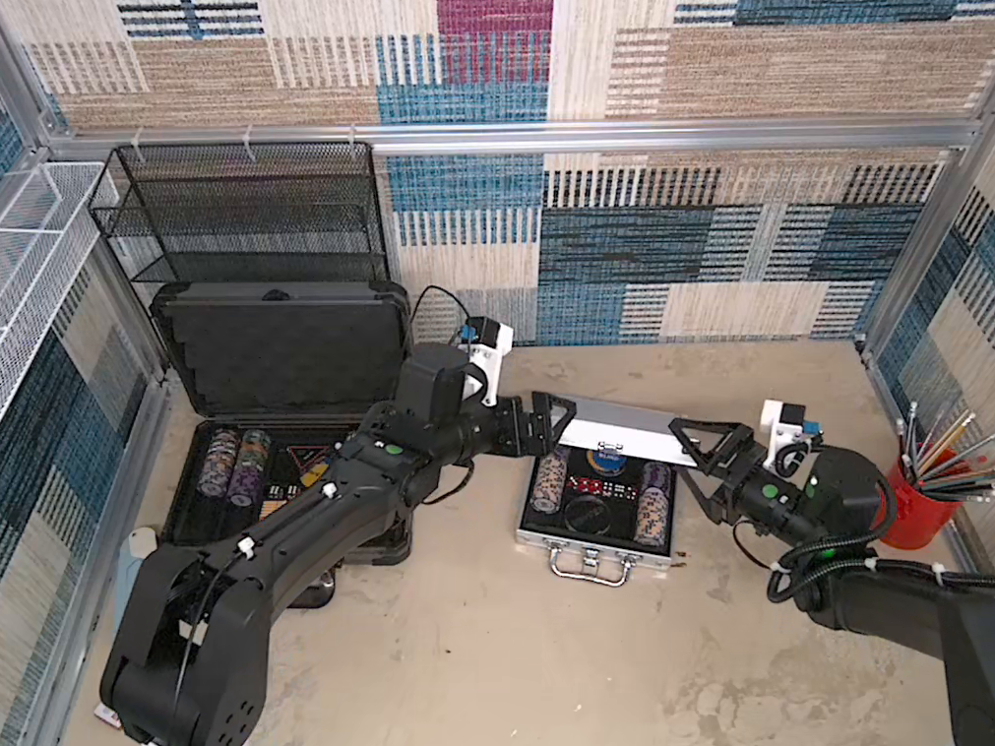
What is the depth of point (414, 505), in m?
0.670
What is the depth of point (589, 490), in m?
1.040
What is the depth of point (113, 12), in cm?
84.4
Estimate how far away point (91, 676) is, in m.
0.910
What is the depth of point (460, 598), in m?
0.954
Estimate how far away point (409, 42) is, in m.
0.877
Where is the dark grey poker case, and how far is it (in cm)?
(263, 378), 102.3 cm
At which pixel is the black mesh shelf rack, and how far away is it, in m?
(202, 212), 1.055 m
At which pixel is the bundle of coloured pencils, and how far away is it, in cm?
(944, 466), 95.9 cm
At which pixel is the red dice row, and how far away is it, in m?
(577, 482), 1.041 m
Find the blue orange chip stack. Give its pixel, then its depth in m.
(213, 480), 1.022 m
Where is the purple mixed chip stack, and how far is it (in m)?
(245, 481), 1.021 m
